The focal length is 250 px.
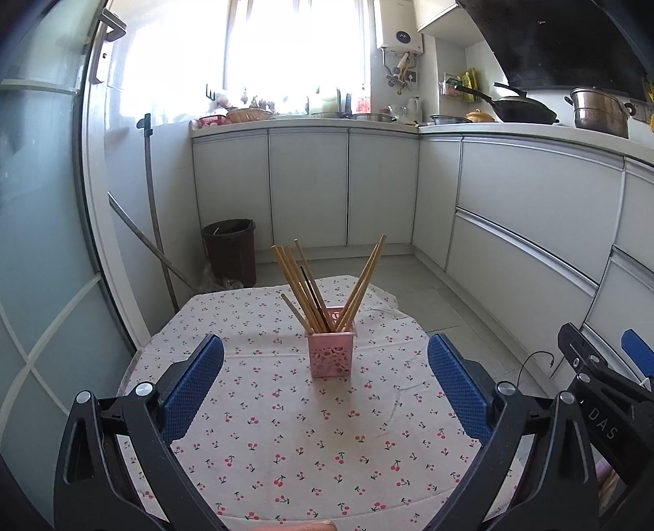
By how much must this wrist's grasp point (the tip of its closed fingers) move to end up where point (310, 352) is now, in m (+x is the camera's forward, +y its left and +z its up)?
(0.250, 0.026, -0.100)

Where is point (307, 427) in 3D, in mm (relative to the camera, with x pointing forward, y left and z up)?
(316, 29, -236)

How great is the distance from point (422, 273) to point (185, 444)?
1317mm

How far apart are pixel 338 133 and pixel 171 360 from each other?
1.205 m

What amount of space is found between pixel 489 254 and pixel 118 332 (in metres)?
1.174

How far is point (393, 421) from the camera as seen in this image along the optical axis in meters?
0.320

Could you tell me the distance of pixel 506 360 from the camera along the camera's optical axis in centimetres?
69.8

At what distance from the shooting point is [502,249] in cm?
74.4

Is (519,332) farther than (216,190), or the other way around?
(216,190)

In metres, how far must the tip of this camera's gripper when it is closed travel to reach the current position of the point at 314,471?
0.263

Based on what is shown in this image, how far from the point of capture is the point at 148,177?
564 mm

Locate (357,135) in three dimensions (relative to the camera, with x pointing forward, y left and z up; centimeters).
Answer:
(117.3, -16.0, 68.0)

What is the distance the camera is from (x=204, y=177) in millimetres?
1142

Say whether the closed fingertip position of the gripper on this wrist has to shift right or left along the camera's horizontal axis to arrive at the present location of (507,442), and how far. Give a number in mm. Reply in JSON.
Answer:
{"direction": "right", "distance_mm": 47}

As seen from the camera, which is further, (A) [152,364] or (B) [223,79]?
(B) [223,79]

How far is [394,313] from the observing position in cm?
57.4

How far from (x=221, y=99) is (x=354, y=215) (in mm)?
1262

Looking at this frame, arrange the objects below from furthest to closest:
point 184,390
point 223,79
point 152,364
point 223,79 > point 152,364 > point 184,390

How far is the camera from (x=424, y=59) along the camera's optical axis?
1304mm

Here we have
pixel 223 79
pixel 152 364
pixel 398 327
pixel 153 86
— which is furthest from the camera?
pixel 223 79

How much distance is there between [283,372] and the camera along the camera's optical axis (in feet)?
1.371

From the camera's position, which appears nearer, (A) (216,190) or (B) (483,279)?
(B) (483,279)

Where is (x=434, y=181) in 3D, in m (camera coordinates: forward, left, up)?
(1.153, -0.547, 0.433)

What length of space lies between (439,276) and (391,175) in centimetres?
60.5

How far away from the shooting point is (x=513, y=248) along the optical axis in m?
0.690

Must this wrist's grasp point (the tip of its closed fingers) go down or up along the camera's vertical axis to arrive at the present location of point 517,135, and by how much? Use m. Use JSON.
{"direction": "up", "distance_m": 0.463}

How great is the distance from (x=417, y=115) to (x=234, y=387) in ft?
6.251
